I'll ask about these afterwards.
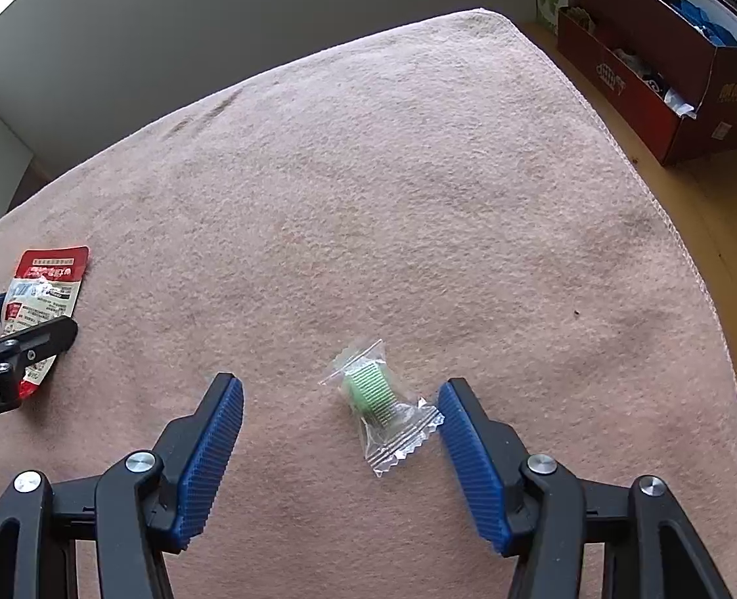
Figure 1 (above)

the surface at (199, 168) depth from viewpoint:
208 mm
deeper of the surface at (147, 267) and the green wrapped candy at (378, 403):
the surface at (147, 267)
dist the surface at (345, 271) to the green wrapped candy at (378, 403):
56 mm
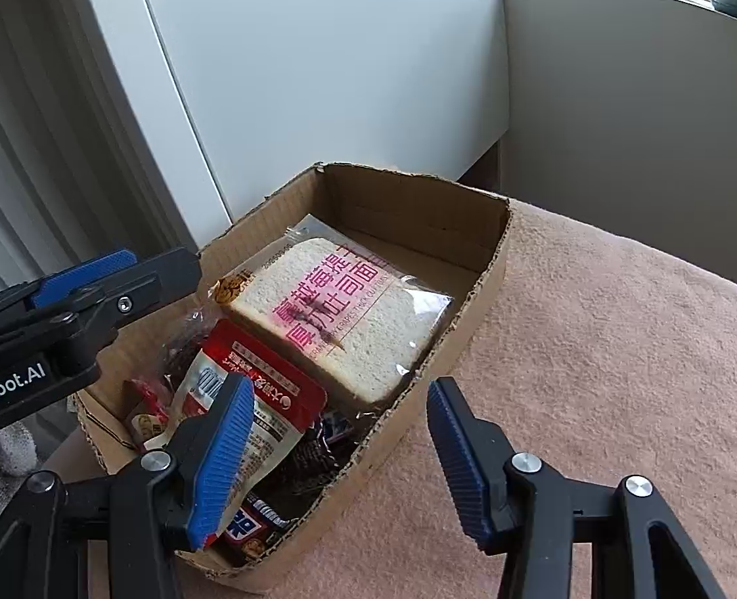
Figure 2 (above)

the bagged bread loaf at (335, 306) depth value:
205 mm
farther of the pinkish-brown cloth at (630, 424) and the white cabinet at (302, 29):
the white cabinet
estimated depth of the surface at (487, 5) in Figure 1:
575 mm
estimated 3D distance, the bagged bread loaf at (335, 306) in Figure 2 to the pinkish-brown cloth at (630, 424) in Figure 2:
183 mm
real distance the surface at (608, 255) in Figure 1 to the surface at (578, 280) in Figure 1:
17 mm
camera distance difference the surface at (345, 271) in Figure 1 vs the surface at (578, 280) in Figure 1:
26 mm
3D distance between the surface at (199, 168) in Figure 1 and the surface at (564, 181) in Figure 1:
189 mm
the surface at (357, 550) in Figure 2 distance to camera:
172 mm
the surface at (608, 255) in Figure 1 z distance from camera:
129 mm
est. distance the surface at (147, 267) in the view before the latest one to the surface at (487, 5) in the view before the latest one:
734 mm
